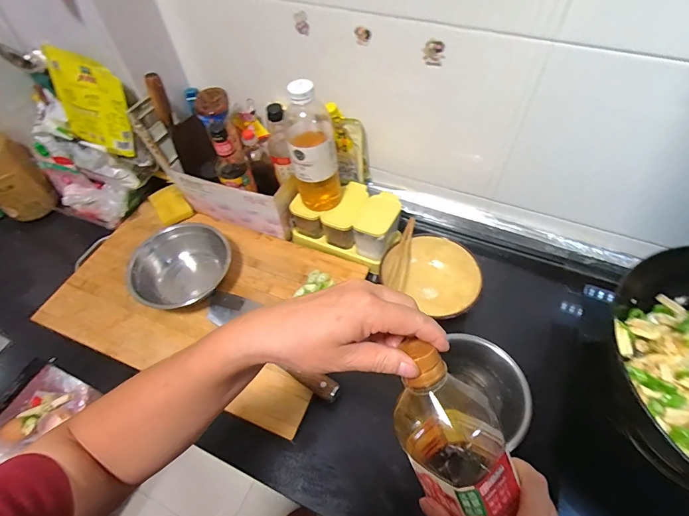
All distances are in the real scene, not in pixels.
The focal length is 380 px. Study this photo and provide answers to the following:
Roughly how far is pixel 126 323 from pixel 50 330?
5.45 inches

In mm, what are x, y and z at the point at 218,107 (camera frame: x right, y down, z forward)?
(-225, -268, 676)

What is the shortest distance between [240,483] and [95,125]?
3.342 ft

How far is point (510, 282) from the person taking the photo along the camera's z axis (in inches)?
30.64

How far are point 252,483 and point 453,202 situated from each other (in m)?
0.989

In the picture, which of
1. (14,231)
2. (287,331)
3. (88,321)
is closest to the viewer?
(287,331)

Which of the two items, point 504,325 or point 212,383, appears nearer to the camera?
point 212,383

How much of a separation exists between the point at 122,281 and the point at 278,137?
16.20 inches

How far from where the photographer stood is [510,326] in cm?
77.0

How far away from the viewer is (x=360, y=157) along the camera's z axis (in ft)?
2.423

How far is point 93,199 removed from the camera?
75.7cm

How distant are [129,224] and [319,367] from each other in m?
0.723

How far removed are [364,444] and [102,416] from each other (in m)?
0.396

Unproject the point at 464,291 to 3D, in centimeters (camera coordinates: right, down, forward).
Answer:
(21.6, 6.0, 68.3)

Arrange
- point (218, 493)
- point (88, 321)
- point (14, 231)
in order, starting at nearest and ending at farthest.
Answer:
point (88, 321), point (14, 231), point (218, 493)

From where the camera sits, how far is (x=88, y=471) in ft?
0.954

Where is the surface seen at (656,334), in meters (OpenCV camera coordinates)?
(0.402, 0.099, 0.488)

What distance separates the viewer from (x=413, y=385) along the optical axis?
28.7cm

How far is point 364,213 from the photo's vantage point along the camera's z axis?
70.7 centimetres

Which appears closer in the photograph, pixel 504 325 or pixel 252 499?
pixel 504 325

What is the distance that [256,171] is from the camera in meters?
0.802

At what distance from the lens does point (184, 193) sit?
0.778m
